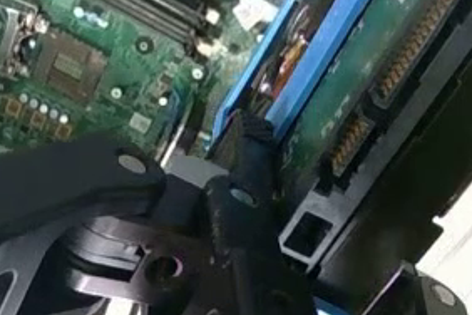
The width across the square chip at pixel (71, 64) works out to 4.1 centimetres.
